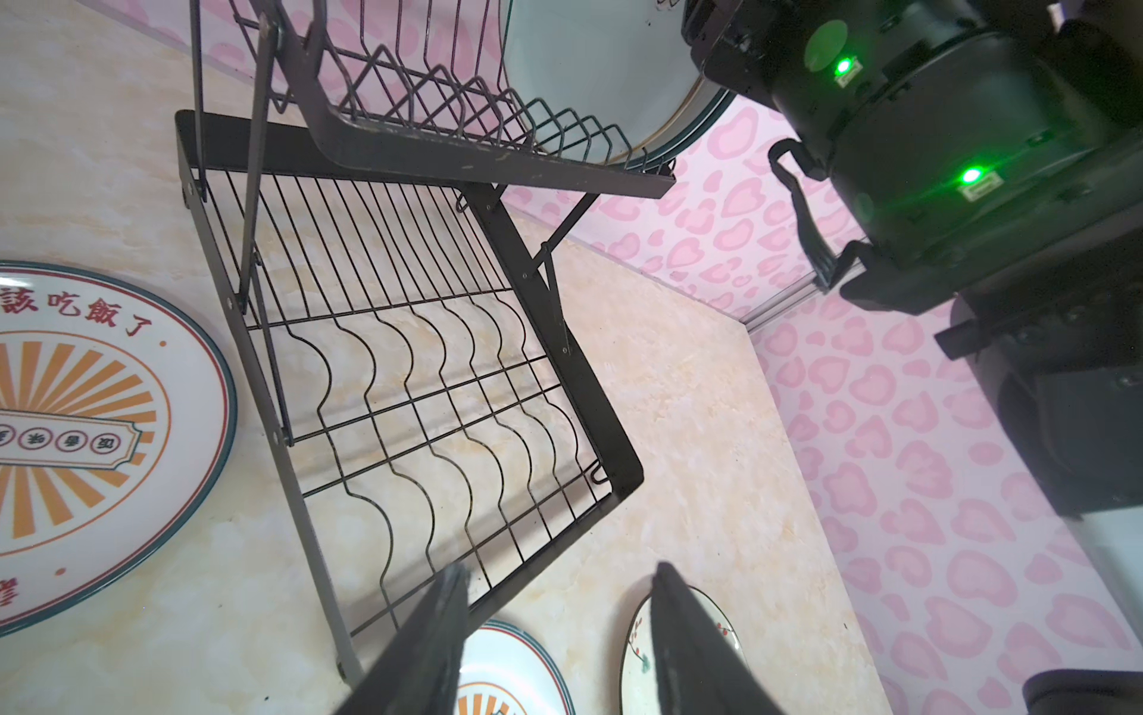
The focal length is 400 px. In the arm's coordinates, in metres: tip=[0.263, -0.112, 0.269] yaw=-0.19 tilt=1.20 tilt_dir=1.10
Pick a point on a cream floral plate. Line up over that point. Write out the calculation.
Cream floral plate: pixel (637, 681)
Going straight down, the gripper lands at: (334, 642)
Offset right in the picture ≈ 0.270 m
Offset up in the picture ≈ -0.021 m
Picture right, in the arm's axes = (cos(yaw), sin(yaw)) = (cos(-0.19), sin(-0.19)) = (0.982, -0.189)
Picture up, in the arm's axes = (-sin(yaw), cos(yaw)) = (0.189, 0.982)
Move = offset right × picture right + offset up × picture up = 0.270 × (0.982, -0.189) + (-0.021) × (0.189, 0.982) = (0.261, -0.072) m
Goal = tip + move = (0.263, -0.112) + (0.261, -0.072) = (0.524, -0.184) m
Length of the move = √(0.261² + (-0.072)²) = 0.271 m
Already lined up (within 0.02 m)? 0.271 ≥ 0.02, so no
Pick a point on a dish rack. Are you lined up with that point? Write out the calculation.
Dish rack: pixel (450, 445)
Going straight down, the gripper lands at: (334, 642)
Offset right in the picture ≈ 0.051 m
Offset up in the picture ≈ 0.141 m
Picture right, in the arm's axes = (cos(yaw), sin(yaw)) = (cos(-0.19), sin(-0.19)) = (0.982, -0.189)
Picture up, in the arm's axes = (-sin(yaw), cos(yaw)) = (0.189, 0.982)
Move = offset right × picture right + offset up × picture up = 0.051 × (0.982, -0.189) + 0.141 × (0.189, 0.982) = (0.077, 0.129) m
Goal = tip + move = (0.263, -0.112) + (0.077, 0.129) = (0.340, 0.017) m
Length of the move = √(0.077² + 0.129²) = 0.150 m
Lined up (within 0.02 m)? 0.150 ≥ 0.02, so no
